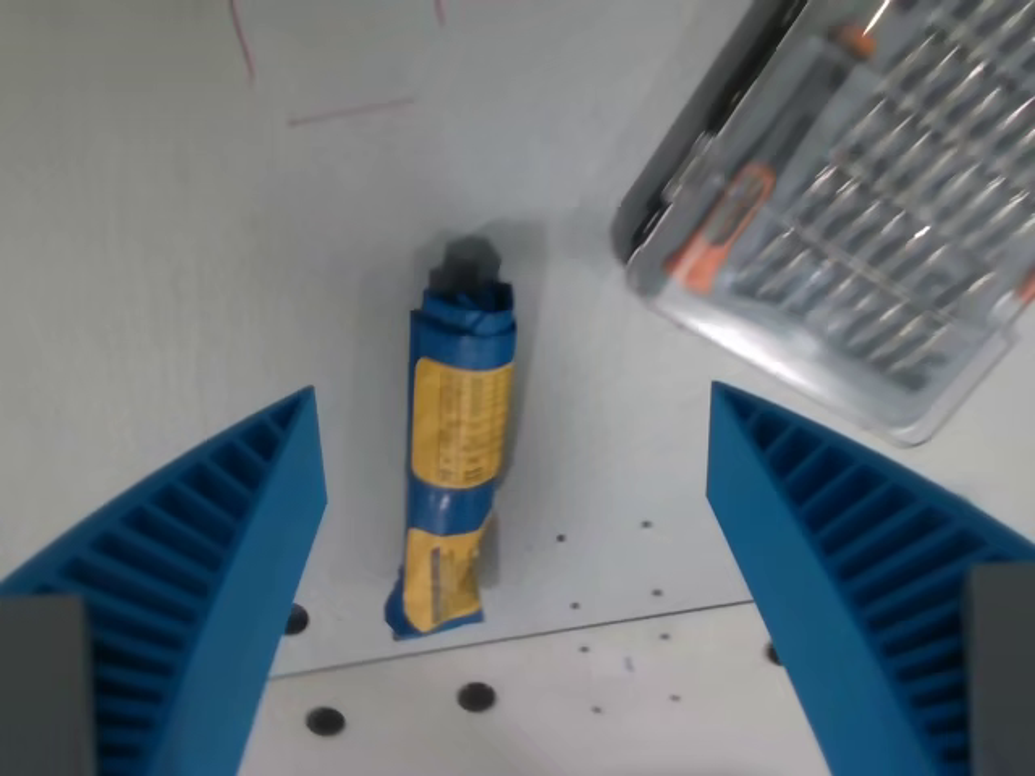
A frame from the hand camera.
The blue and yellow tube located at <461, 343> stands 1.4 in high.
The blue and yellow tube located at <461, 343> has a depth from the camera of 13.0 in.
